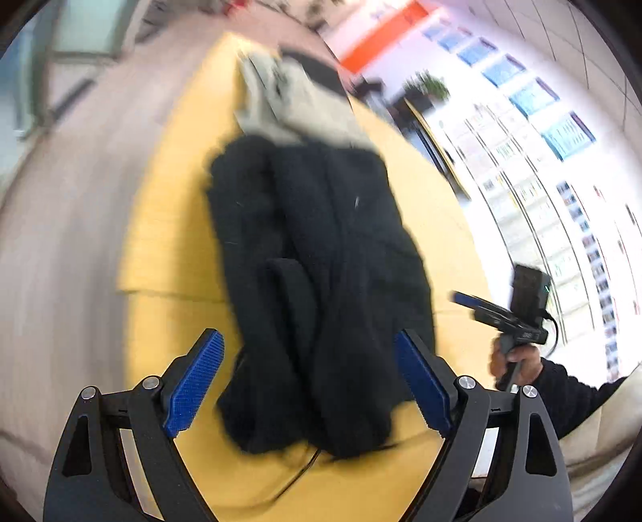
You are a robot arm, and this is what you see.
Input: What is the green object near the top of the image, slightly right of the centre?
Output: A leafy plant
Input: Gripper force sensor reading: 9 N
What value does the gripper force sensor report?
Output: 9 N
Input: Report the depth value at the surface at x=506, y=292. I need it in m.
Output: 1.70 m
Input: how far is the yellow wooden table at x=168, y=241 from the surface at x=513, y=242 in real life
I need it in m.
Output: 2.47 m
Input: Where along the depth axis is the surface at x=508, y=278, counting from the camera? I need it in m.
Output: 1.70 m
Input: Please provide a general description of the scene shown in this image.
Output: A dark garment and a lighter beige or grey fabric item lie on a yellow wooden table, viewed from above through a wide-angle lens. Two black gripper fingers with blue pads extend into the view from the bottom, and a person's hand at the right holds another black device with a blue tip. In the background are a pale floor, a plant and a white wall with papers and pictures on it.
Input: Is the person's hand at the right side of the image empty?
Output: No, the hand is holding a black device.
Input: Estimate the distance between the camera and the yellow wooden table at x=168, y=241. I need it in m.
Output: 0.23 m
